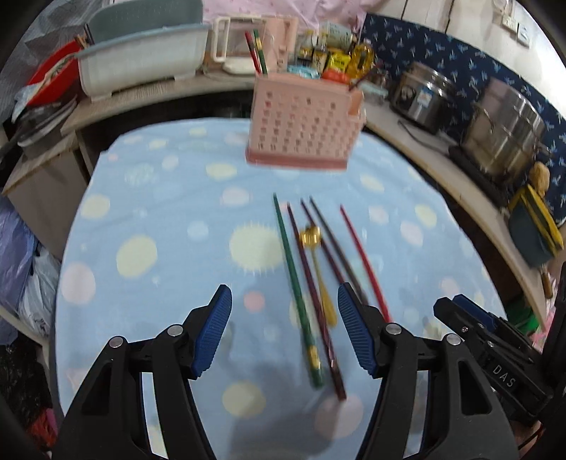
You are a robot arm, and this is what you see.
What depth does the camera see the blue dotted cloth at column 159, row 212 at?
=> 0.240 m.
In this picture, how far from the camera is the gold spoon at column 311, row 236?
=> 0.248 m.
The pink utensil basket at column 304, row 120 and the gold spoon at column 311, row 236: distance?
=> 0.174 m.
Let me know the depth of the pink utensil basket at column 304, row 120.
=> 0.291 m.
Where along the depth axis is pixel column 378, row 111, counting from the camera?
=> 0.643 m.
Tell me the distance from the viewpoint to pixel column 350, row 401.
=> 0.143 m.
